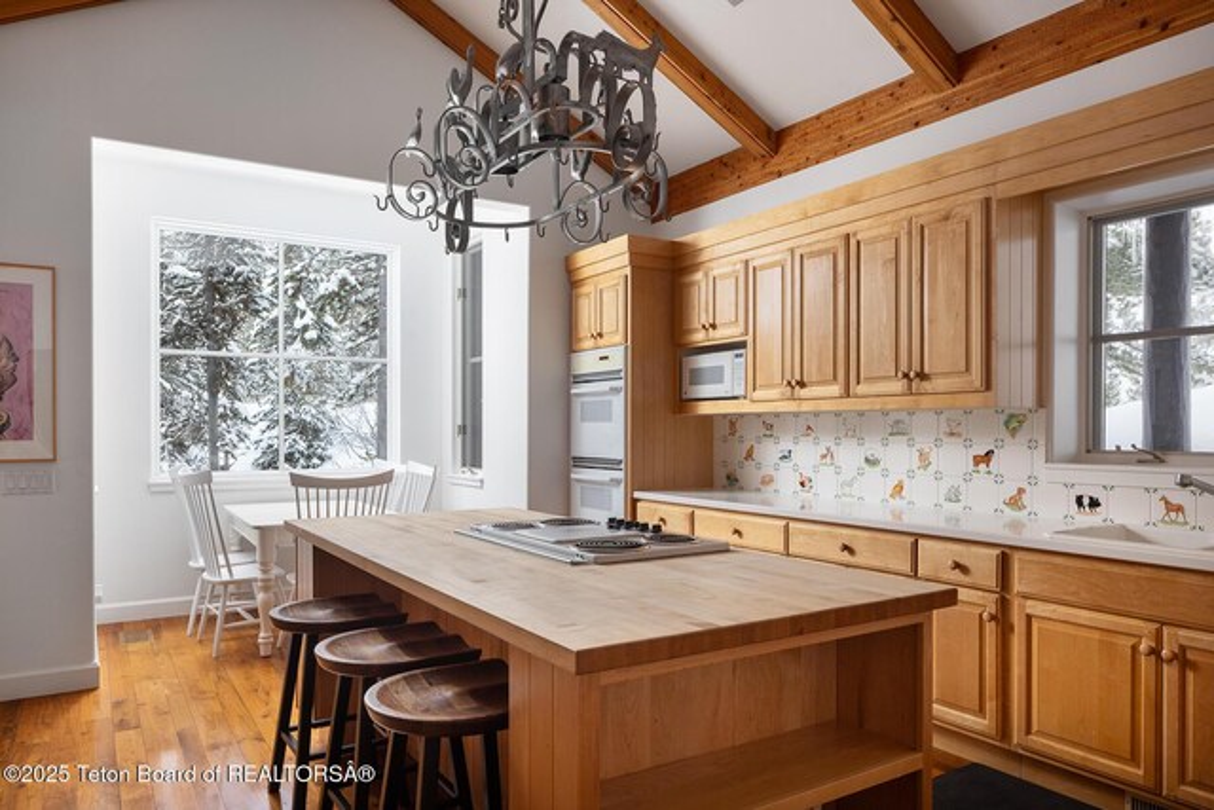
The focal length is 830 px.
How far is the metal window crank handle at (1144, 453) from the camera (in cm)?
293.6
